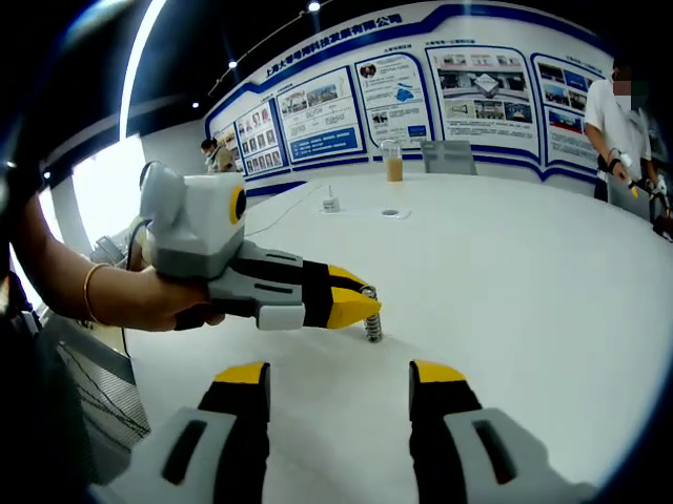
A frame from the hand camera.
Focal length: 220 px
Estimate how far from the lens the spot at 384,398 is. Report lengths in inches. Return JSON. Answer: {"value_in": 5.9}
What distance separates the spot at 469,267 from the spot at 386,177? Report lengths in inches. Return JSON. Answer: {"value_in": 30.3}
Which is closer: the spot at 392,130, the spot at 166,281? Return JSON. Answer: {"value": "spot at 166,281"}
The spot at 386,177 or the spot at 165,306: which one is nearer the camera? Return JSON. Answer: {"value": "spot at 165,306"}
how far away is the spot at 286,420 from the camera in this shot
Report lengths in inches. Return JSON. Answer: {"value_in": 5.6}
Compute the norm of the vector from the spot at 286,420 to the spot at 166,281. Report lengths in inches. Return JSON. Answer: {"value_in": 5.6}
